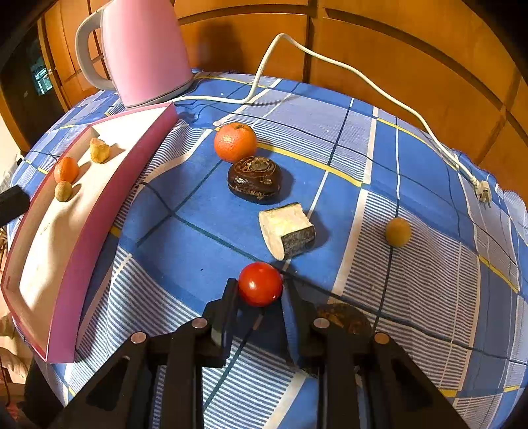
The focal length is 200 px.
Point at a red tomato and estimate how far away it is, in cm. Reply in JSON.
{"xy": [259, 280], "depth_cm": 11.0}
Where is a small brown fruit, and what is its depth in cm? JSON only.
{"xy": [99, 151], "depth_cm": 17.3}
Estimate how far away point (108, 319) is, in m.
0.090
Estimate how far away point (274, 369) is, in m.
0.102
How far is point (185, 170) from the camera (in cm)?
17.6
